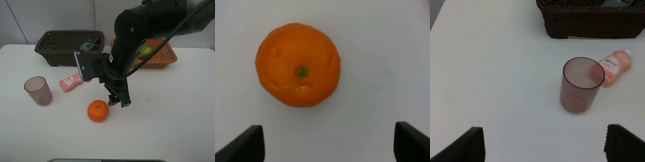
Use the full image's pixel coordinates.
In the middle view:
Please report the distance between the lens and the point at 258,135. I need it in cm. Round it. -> 11 cm.
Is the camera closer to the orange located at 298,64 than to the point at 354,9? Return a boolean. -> True
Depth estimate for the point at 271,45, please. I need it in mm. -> 148 mm.
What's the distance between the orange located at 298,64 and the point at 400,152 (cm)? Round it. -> 9 cm.
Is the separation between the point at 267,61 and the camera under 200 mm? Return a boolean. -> True
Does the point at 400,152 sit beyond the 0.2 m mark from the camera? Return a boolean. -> False
